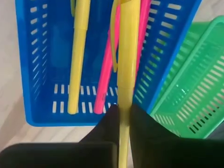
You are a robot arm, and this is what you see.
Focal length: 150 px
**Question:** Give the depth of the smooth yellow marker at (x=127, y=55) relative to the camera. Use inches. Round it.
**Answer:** Roughly 3 in from the viewpoint.

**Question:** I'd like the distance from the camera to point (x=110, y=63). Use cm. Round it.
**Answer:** Around 14 cm.

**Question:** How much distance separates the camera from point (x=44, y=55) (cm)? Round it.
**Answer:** Roughly 14 cm from the viewpoint.

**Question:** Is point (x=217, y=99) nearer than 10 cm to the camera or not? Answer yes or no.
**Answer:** No.

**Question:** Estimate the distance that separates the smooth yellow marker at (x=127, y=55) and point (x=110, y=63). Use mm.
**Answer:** That's roughly 50 mm.

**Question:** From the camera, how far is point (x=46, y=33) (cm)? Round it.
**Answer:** 13 cm or so.

